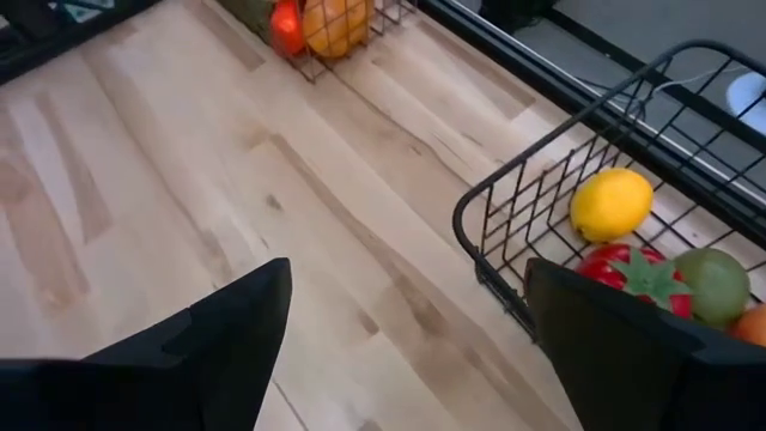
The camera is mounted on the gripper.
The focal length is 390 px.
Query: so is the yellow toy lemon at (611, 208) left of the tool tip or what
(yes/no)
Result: no
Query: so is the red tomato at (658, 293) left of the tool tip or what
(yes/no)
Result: no
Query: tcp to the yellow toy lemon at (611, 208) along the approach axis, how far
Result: about 17.3 cm
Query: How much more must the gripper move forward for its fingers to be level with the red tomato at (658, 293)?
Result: about 10.6 cm
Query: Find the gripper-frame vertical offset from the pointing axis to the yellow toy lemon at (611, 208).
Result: 4.1 cm down
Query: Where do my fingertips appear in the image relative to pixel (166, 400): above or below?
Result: above
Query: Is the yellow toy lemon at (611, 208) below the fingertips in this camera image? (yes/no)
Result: no
